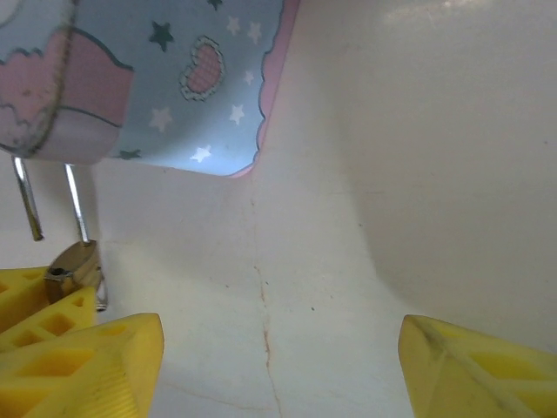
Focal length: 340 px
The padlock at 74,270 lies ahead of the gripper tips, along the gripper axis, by 0.056 meters.
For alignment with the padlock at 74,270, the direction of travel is left.
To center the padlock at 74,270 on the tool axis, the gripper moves 0.094 meters to the left and 0.023 meters down.
